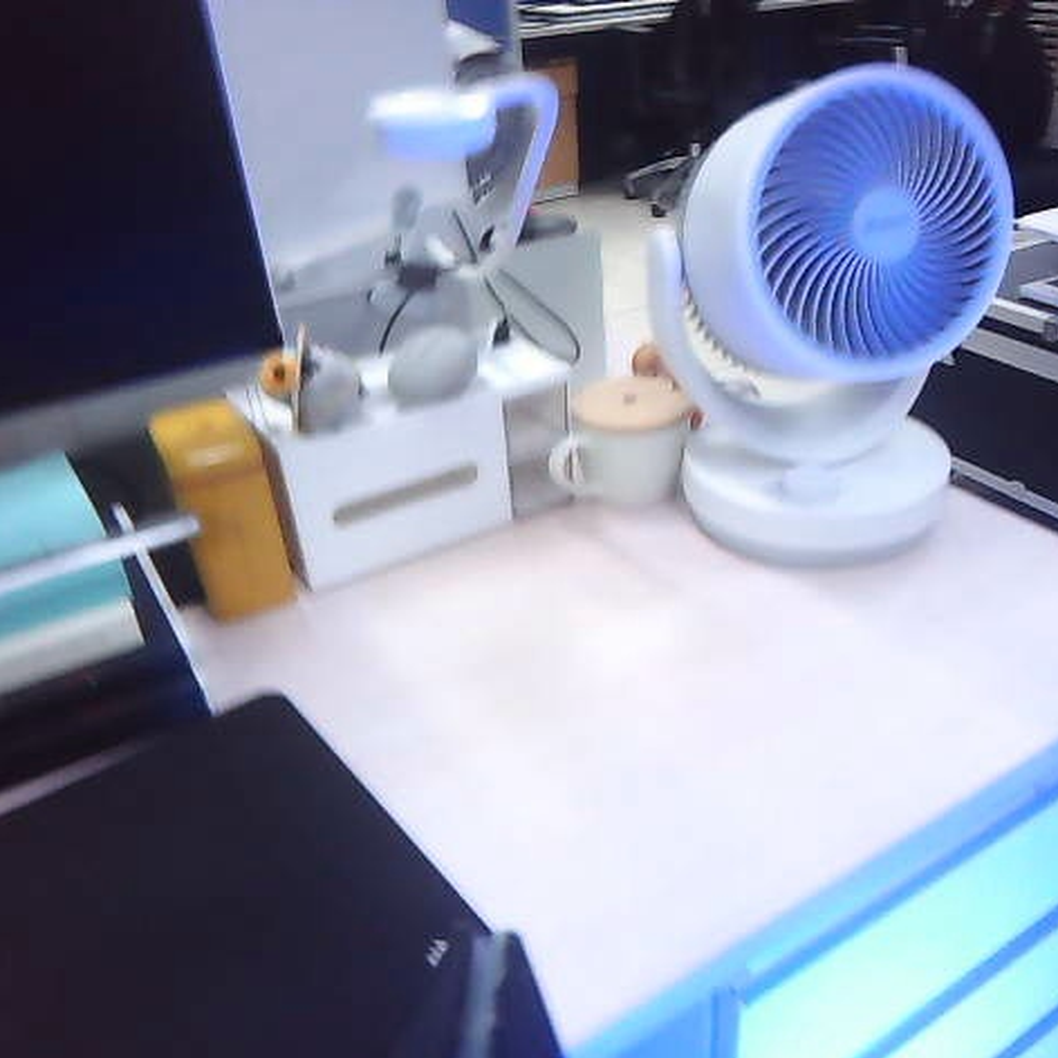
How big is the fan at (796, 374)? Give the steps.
True size ≈ 33.5 cm
Opposite edges: (750, 555), (875, 66)
Apparent size = sqrt((875 - 750)^2 + (555 - 66)^2) = 505 px
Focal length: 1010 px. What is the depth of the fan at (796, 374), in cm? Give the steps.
Depth = focal length * true size / apparent size = 1010 * 33.5 / 505 = 67.0 cm
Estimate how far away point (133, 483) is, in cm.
78.0
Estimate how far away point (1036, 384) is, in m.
1.97
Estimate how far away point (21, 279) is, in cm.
57.5
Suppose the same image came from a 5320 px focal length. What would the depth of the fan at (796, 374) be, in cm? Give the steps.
Depth = focal length * true size / apparent size = 5320 * 33.5 / 505 = 352.9 cm
